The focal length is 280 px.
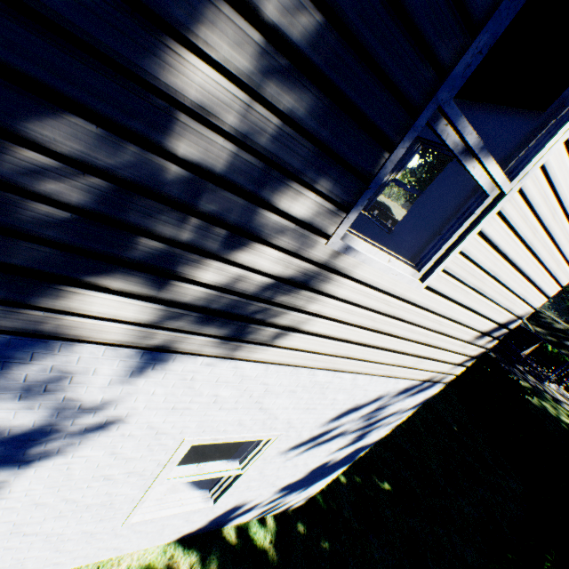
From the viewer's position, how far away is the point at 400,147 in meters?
1.33

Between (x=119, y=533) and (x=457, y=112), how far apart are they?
4.59 metres

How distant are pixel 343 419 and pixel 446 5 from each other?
3.35m

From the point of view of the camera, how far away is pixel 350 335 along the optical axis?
7.23ft

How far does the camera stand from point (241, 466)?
312cm

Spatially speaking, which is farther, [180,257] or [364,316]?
[364,316]

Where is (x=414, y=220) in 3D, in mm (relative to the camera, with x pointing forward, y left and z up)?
(4480, -2051, 1015)

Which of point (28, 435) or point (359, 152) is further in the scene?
point (28, 435)

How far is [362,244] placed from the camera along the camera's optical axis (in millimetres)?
1708

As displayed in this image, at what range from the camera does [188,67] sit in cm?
91

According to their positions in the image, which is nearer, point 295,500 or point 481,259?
point 481,259

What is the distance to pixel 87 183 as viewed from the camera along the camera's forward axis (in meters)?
1.00

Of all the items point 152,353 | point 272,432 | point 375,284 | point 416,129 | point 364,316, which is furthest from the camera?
point 272,432

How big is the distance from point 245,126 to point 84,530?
3726mm

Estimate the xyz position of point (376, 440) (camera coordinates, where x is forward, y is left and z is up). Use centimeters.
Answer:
(421, -136, -231)

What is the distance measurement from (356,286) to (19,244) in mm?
1668

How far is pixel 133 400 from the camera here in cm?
179

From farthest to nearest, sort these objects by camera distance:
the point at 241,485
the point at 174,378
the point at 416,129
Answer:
the point at 241,485 → the point at 174,378 → the point at 416,129

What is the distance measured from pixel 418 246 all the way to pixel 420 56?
11.6 feet

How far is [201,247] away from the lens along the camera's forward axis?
4.29ft

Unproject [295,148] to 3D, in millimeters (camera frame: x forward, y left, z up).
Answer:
(1182, -46, 563)

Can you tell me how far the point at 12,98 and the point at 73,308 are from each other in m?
0.81

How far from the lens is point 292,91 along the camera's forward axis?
1048 mm
